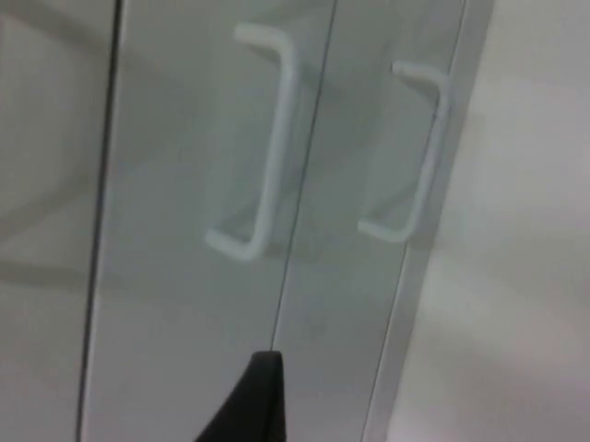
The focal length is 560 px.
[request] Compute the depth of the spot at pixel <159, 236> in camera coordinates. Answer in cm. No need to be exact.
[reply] approx. 18 cm
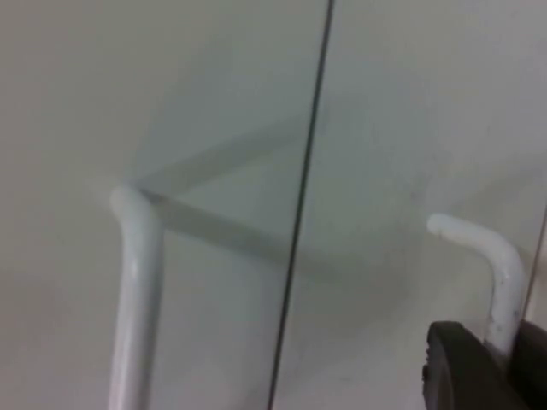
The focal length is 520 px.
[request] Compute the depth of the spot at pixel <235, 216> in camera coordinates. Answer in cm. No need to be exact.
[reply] approx. 12 cm
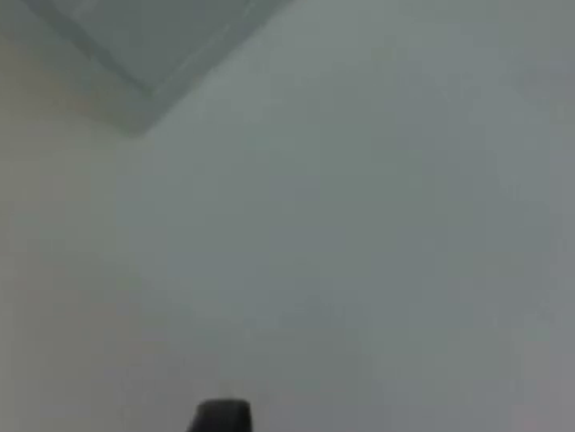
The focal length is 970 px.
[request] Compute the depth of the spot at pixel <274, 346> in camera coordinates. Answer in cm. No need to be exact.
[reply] approx. 39 cm
